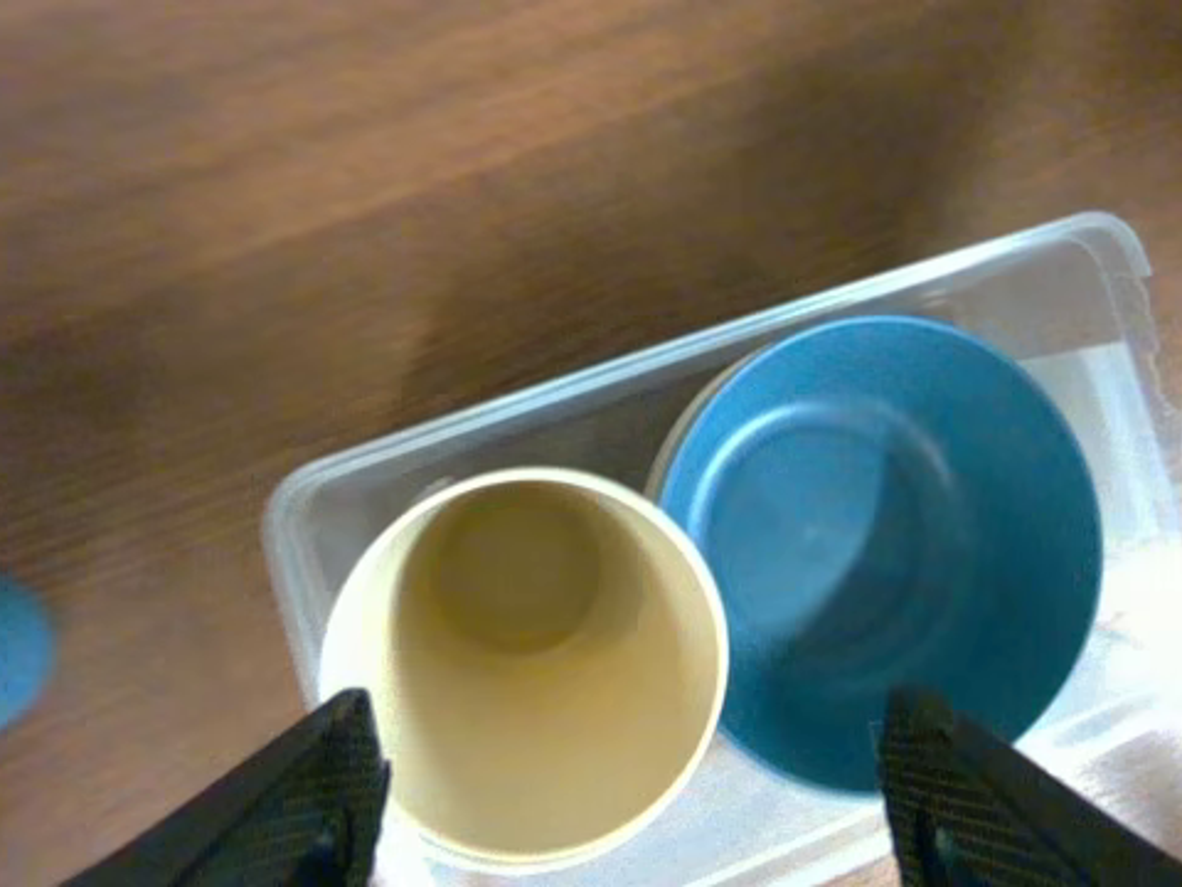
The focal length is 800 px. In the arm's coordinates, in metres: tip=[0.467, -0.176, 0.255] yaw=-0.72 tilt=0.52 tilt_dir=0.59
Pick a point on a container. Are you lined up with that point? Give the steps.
Container: pixel (1040, 287)
Going straight down, the gripper lands at: (553, 553)
Gap right in the picture ≈ 0.188 m
Gap up in the picture ≈ 0.107 m
Picture right, in the arm's axes = (cos(yaw), sin(yaw)) = (cos(-0.72), sin(-0.72)) = (0.752, -0.659)
Picture up, in the arm's axes = (-sin(yaw), cos(yaw)) = (0.659, 0.752)
Move = gap right × picture right + gap up × picture up = 0.188 × (0.752, -0.659) + 0.107 × (0.659, 0.752) = (0.212, -0.043) m
Goal = tip + move = (0.467, -0.176) + (0.212, -0.043) = (0.679, -0.219) m
Distance to move = √(0.212² + (-0.043)²) = 0.216 m
Lined up (within 0.02 m)? 0.216 ≥ 0.02, so no
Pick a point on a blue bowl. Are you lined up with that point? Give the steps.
Blue bowl: pixel (875, 491)
Going straight down, the gripper lands at: (553, 553)
Gap right in the picture ≈ 0.137 m
Gap up in the picture ≈ 0.026 m
Picture right, in the arm's axes = (cos(yaw), sin(yaw)) = (cos(-0.72), sin(-0.72)) = (0.752, -0.659)
Picture up, in the arm's axes = (-sin(yaw), cos(yaw)) = (0.659, 0.752)
Move = gap right × picture right + gap up × picture up = 0.137 × (0.752, -0.659) + 0.026 × (0.659, 0.752) = (0.120, -0.071) m
Goal = tip + move = (0.467, -0.176) + (0.120, -0.071) = (0.587, -0.247) m
Distance to move = √(0.120² + (-0.071)²) = 0.139 m
Lined up (within 0.02 m)? 0.139 ≥ 0.02, so no
